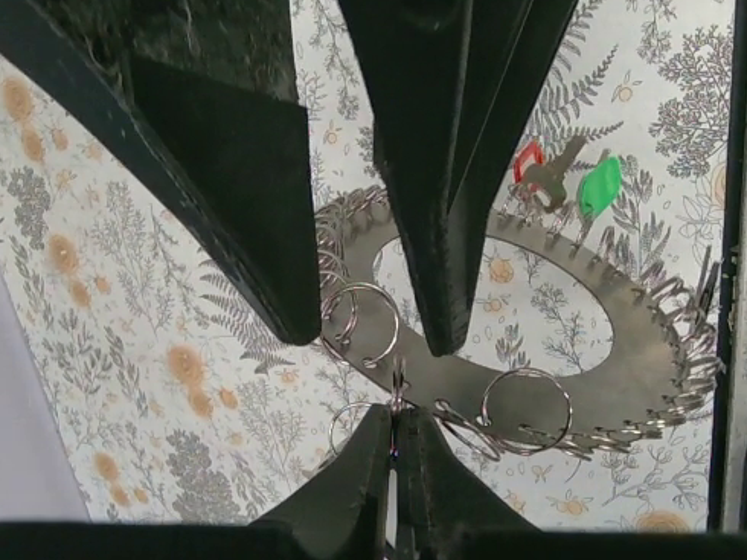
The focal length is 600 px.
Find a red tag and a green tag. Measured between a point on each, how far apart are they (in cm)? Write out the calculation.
Red tag: pixel (529, 156), depth ≈ 38.6 cm
Green tag: pixel (601, 186), depth ≈ 37.6 cm
Difference in the image plane ≈ 4.9 cm
Depth difference = 38.6 - 37.6 = 1.0 cm
Total distance = sqrt(difference in the image plane^2 + depth difference^2) = sqrt(4.9^2 + 1.0^2) = 5.0 cm
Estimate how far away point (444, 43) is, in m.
0.07
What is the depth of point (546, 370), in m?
0.44
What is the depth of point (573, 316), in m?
0.41
